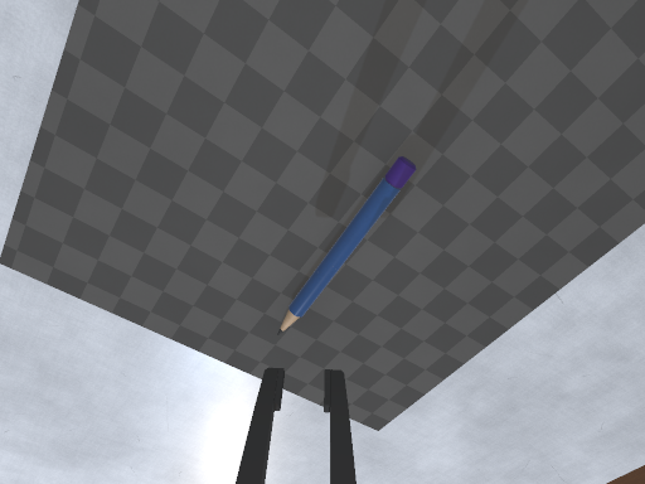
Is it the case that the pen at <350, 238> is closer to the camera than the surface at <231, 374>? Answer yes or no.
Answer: Yes.
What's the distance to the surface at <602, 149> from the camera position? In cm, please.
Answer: 15 cm.
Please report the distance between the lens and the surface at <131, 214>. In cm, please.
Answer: 16 cm.
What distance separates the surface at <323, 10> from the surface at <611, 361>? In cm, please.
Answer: 24 cm.
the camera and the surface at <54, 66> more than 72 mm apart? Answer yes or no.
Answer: Yes.
